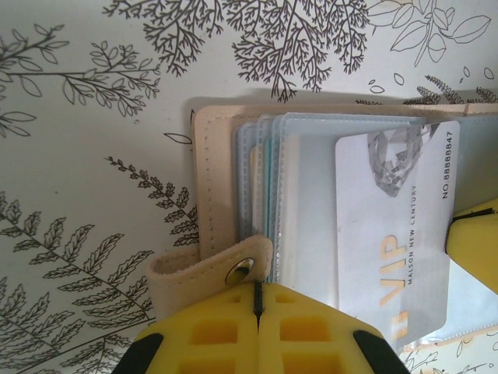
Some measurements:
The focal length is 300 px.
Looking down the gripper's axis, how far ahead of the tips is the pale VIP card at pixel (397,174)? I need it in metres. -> 0.024 m.
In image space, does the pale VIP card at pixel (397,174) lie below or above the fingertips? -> Above.
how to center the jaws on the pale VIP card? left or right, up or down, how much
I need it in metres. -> Right 0.047 m; up 0.031 m.
